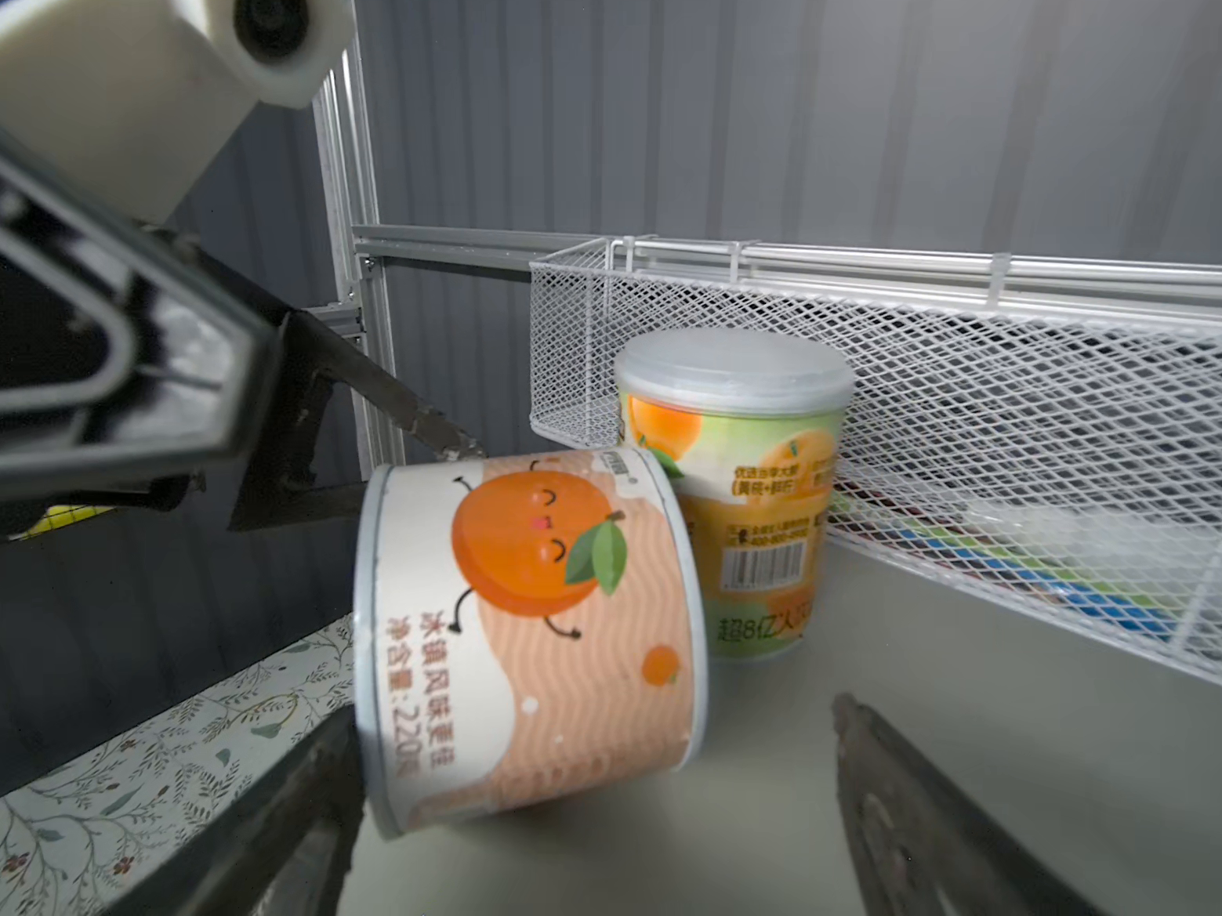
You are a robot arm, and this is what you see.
The width across the can at (532, 627) works out to 6.2 cm.
In this photo, of the counter at (1022, 750) and the can at (532, 627), the one closer to the camera is the can.
